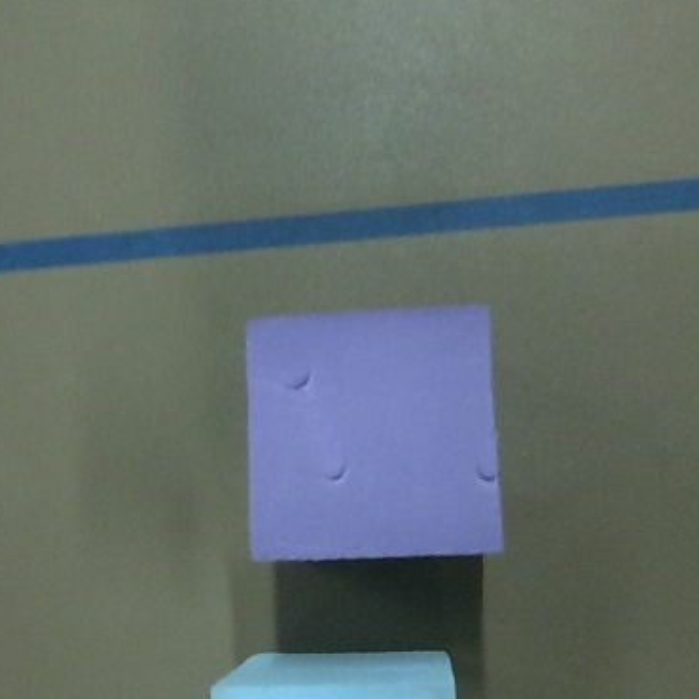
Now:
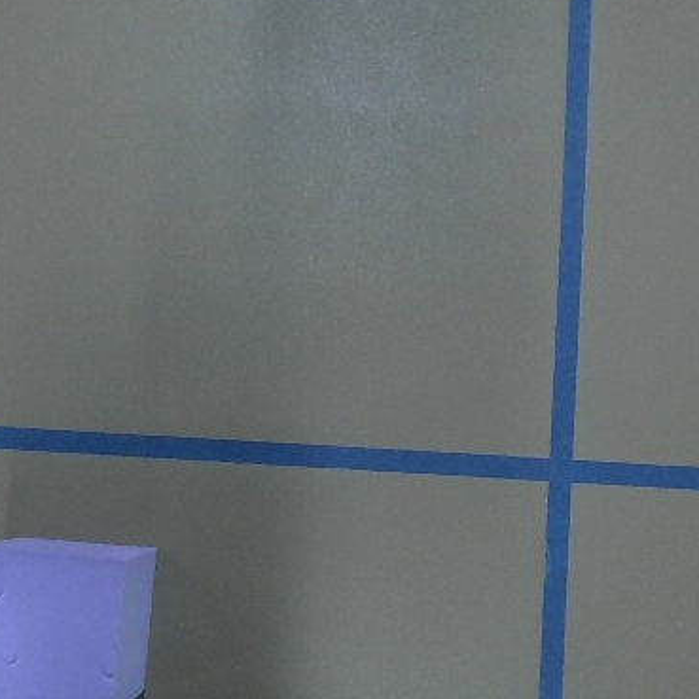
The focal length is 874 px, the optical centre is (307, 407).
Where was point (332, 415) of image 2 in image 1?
[689, 138]
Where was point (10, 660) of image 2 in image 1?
[335, 474]
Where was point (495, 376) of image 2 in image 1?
out of view
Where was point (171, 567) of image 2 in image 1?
[494, 375]
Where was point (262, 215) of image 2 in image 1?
out of view
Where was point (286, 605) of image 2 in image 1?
[670, 405]
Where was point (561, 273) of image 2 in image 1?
out of view
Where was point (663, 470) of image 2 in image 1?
out of view
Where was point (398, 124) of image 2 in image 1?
out of view
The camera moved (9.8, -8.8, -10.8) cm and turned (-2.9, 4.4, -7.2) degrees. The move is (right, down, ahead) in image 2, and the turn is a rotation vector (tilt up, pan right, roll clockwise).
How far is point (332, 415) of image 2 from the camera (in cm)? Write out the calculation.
Same point in image 1: (689, 138)
Lens distortion: small
Without the rotation = (689, 138) rotated by (2.9, -4.4, 7.2) degrees = (649, 144)
Parallax in x = 649 - 332 = 317 px
Pixels from centre = 649 - 307 = 342 px
Depth = (focal length * move right - pixels from centre * move ahead) / parallax = (874 * 9.8 - 342 * (-10.8)) / 317 = (8565.2 - (-3693.6)) / 317 = 12258.8 / 317 = 38.7 cm
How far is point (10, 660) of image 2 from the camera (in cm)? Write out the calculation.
Same point in image 1: (335, 474)
Lens distortion: small
Without the rotation = (335, 474) rotated by (2.9, -4.4, 7.2) degrees = (262, 429)
Parallax in x = 262 - 10 = 252 px
Pixels from centre = 262 - 307 = -45 px
Depth = (focal length * move right - pixels from centre * move ahead) / parallax = (874 * 9.8 - (-45) * (-10.8)) / 252 = (8565.2 - 486) / 252 = 8079.2 / 252 = 32.1 cm
